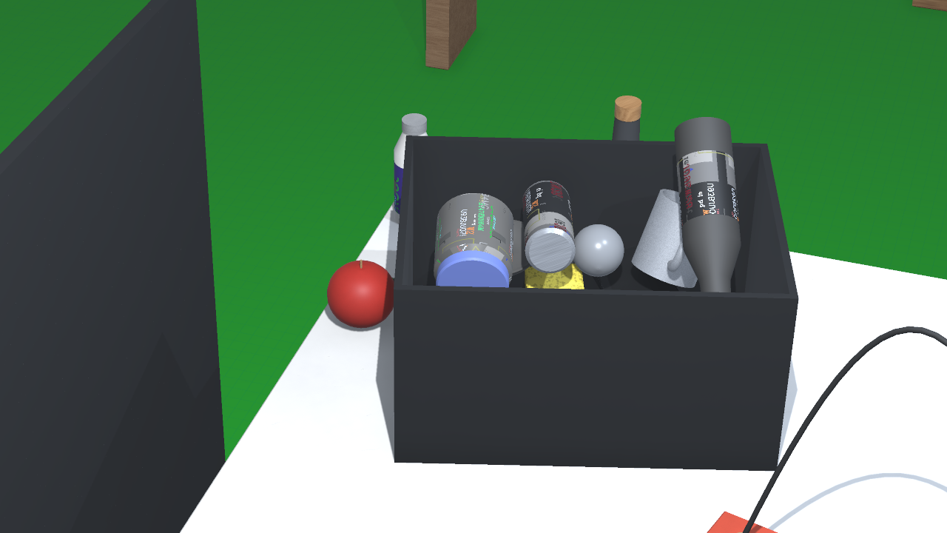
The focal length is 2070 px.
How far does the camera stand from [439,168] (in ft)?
7.57

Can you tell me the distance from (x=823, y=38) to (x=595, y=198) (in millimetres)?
2762

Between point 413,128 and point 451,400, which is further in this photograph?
point 413,128

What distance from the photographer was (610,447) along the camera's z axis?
2.15 meters

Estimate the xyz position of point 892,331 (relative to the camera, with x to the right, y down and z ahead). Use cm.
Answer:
(37.6, 5.8, 185.8)

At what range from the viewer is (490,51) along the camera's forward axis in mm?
4871

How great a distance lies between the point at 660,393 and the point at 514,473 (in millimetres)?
177

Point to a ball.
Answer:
(598,250)

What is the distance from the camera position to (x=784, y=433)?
222.1 cm

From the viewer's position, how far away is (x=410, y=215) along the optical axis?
227.2cm

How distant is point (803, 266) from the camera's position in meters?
2.49

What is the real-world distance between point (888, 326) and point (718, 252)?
0.35m

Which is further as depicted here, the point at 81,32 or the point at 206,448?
the point at 81,32

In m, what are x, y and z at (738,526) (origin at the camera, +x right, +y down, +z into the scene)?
(0.263, 0.257, 2.051)

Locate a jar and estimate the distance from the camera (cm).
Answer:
(474,242), 215.7 cm

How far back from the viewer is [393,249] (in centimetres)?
250.4

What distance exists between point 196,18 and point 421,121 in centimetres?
33.9

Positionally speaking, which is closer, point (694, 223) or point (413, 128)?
point (694, 223)

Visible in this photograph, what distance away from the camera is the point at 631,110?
233.2 cm
